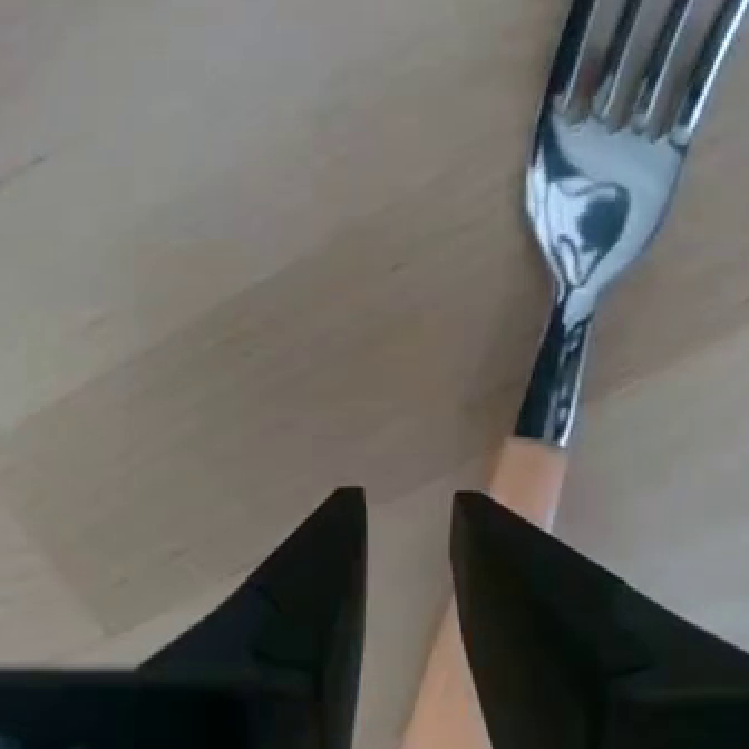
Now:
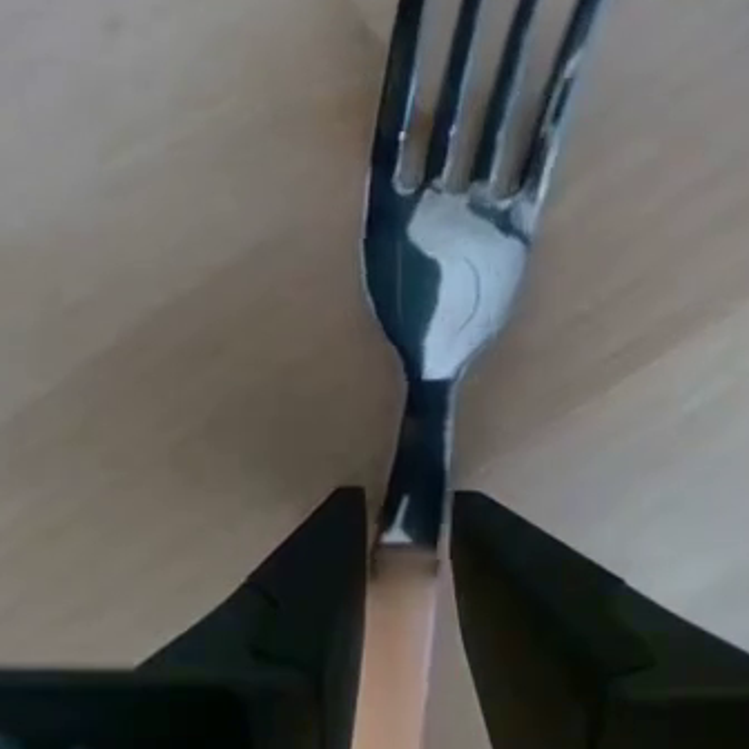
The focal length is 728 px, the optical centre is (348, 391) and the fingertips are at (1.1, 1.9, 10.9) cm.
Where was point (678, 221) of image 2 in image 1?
out of view
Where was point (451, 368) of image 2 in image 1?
[589, 295]
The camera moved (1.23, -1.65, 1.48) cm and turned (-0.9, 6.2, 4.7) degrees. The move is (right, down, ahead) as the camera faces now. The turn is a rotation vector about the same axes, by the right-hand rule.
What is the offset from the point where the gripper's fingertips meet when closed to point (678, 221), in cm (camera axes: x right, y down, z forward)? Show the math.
In image 1: out of view, so can't triangulate
Depth by eye ~ 10.2 cm
Right of the camera = (x - centre x) * depth / focal length = (678 - 348) * 10.2 / 728 = 4.6 cm
Down from the camera = (y - centre y) * depth / focal length = (221 - 391) * 10.2 / 728 = -2.4 cm
Offset = (right, down, depth) - fingertips = (4.6, -2.4, 10.2) - (1.1, 1.9, 10.9) = (3.5, -4.3, -0.7) cm
Between the fingers? no
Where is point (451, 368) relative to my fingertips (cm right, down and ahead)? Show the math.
In image 1: (589, 295)
Lens distortion: small
Without the rotation = (589, 295) rotated by (0.9, -6.2, -4.7) degrees = (496, 270)
Disparity in y = 270 - 368 = -98 px
Pixels from centre = 270 - 391 = -121 px
Depth = (focal length * move down - pixels from centre * move ahead) / disparity = (728 * (-1.65) - (-121) * 1.48) / (-98) = (-1201.2 - (-179.08)) / (-98) = -1022.12 / (-98) = 10.4 cm
Right of the camera = (x - centre x) * depth / focal length = (451 - 348) * 10.4 / 728 = 1.5 cm
Down from the camera = (y - centre y) * depth / focal length = (368 - 391) * 10.4 / 728 = -0.3 cm
Offset = (right, down, depth) - fingertips = (1.5, -0.3, 10.4) - (1.1, 1.9, 10.9) = (0.4, -2.2, -0.5) cm
Between the fingers? no
